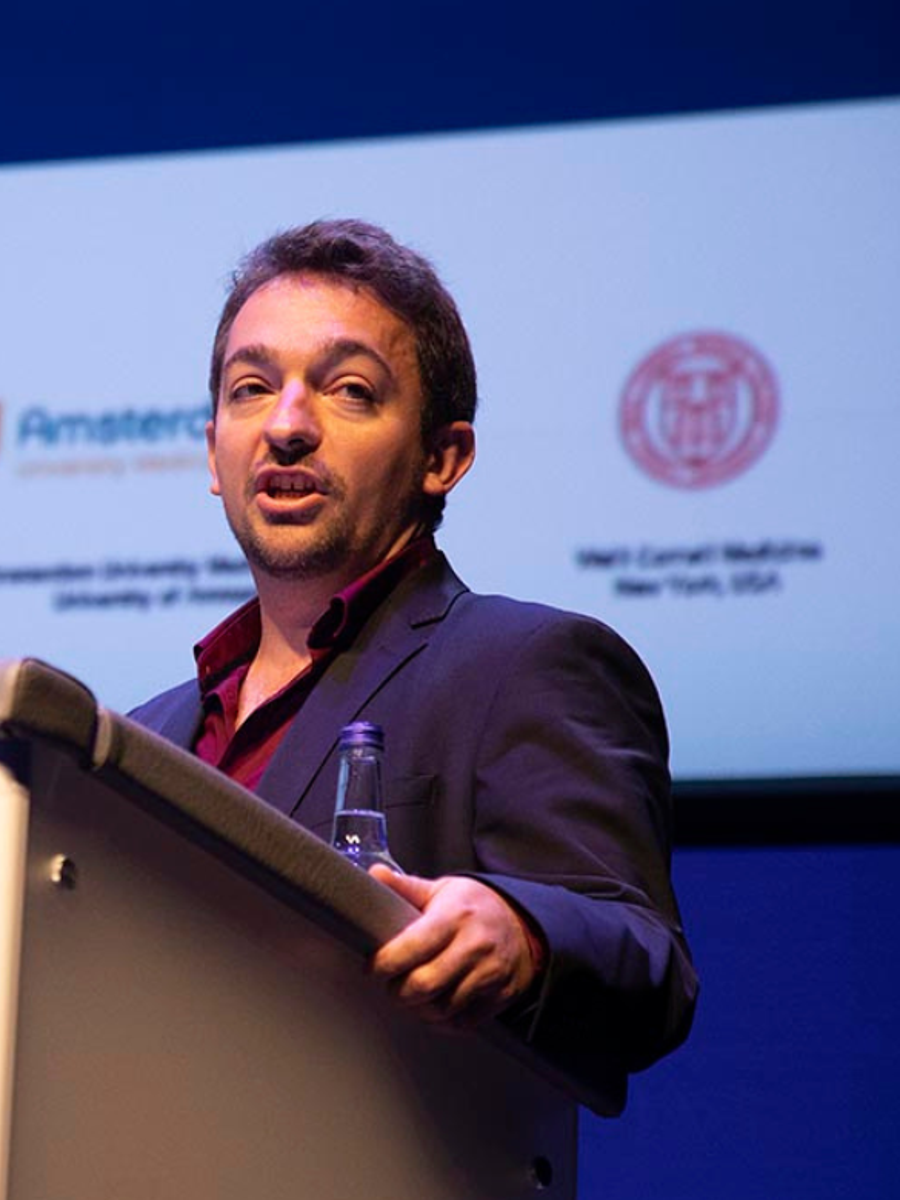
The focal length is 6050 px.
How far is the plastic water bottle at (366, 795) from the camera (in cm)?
327.6
